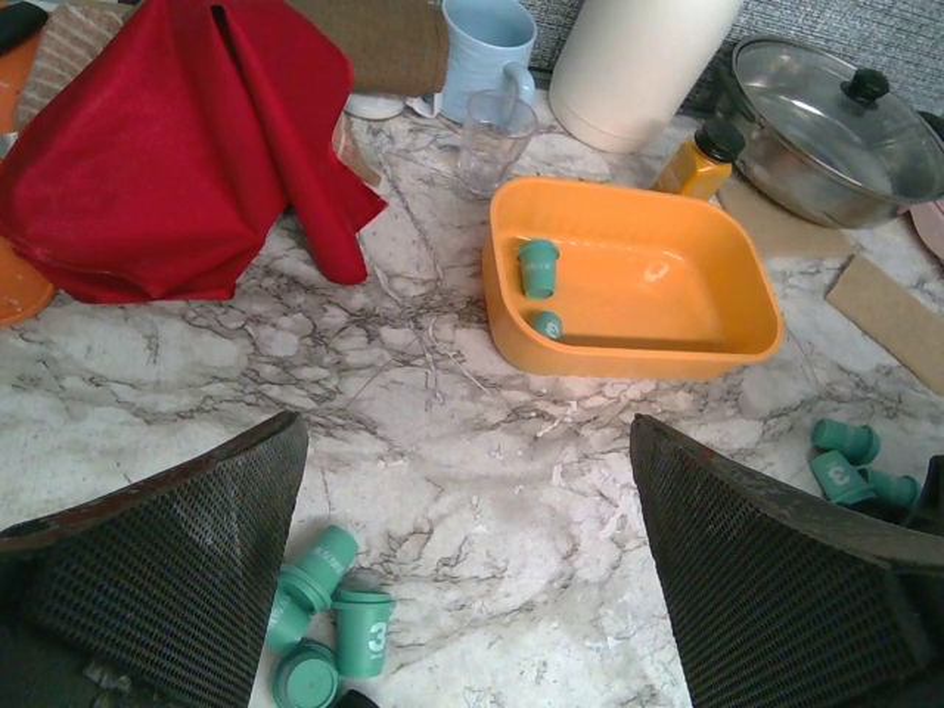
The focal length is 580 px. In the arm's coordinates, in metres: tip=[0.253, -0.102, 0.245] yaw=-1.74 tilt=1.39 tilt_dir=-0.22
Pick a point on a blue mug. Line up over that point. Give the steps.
Blue mug: pixel (477, 47)
Spot straight below the gripper: (355, 571)
Gap right in the picture ≈ 0.056 m
Gap up in the picture ≈ 0.417 m
Picture right, in the arm's axes = (cos(yaw), sin(yaw)) = (cos(-1.74), sin(-1.74)) = (-0.168, -0.986)
Picture up, in the arm's axes = (-sin(yaw), cos(yaw)) = (0.986, -0.168)
Move = gap right × picture right + gap up × picture up = 0.056 × (-0.168, -0.986) + 0.417 × (0.986, -0.168) = (0.402, -0.125) m
Goal = tip + move = (0.253, -0.102) + (0.402, -0.125) = (0.655, -0.227) m
Length of the move = √(0.402² + (-0.125)²) = 0.421 m
Lined up already (within 0.02 m)? 0.421 ≥ 0.02, so no
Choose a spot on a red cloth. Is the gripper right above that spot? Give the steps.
Red cloth: pixel (145, 188)
Spot straight below the gripper: (355, 571)
Gap right in the picture ≈ -0.169 m
Gap up in the picture ≈ 0.235 m
Picture right, in the arm's axes = (cos(yaw), sin(yaw)) = (cos(-1.74), sin(-1.74)) = (-0.168, -0.986)
Picture up, in the arm's axes = (-sin(yaw), cos(yaw)) = (0.986, -0.168)
Move = gap right × picture right + gap up × picture up = -0.169 × (-0.168, -0.986) + 0.235 × (0.986, -0.168) = (0.260, 0.127) m
Goal = tip + move = (0.253, -0.102) + (0.260, 0.127) = (0.513, 0.025) m
Length of the move = √(0.260² + 0.127²) = 0.289 m
Lined up (within 0.02 m)? 0.289 ≥ 0.02, so no
